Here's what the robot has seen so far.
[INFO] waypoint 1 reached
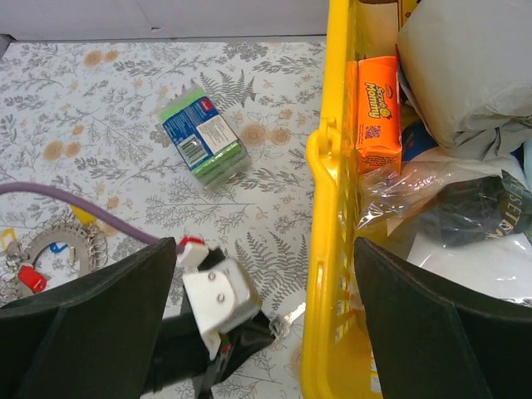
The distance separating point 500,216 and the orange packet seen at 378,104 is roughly 13.7 centimeters.
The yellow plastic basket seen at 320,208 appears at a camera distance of 17.4 centimeters.
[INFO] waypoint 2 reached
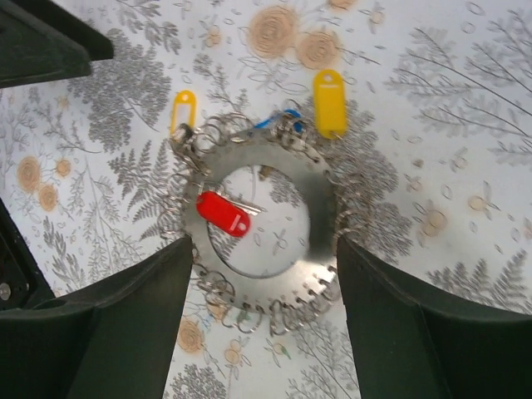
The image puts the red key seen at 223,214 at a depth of 25.6 centimeters.
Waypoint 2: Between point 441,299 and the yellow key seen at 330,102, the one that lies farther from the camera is the yellow key seen at 330,102.
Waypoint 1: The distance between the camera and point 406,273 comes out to 9.9 centimeters.
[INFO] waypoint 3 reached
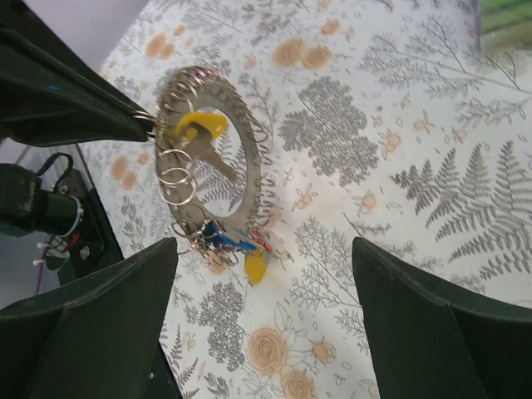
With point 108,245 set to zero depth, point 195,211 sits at -24.6 centimeters.
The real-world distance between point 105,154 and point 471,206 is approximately 51.6 centimeters.
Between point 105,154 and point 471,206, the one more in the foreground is point 471,206.
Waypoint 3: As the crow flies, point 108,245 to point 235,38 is 34.1 centimeters.
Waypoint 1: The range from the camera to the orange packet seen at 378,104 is 29.7 centimeters.
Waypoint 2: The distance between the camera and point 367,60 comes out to 22.0 centimeters.
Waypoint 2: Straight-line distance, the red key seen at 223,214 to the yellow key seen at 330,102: 11.4 centimeters.
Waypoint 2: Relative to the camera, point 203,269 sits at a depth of 26.9 centimeters.
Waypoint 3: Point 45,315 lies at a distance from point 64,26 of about 73.5 centimeters.
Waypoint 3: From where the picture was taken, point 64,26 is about 60.9 centimeters away.
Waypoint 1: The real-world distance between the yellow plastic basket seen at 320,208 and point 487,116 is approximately 14.7 centimeters.
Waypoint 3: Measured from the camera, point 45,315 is 6.2 centimeters away.
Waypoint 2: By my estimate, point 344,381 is 22.8 centimeters from the camera.
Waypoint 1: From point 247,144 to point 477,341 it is 44.5 centimeters.
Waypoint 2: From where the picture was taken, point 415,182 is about 21.0 centimeters away.
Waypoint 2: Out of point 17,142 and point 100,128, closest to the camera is point 100,128.
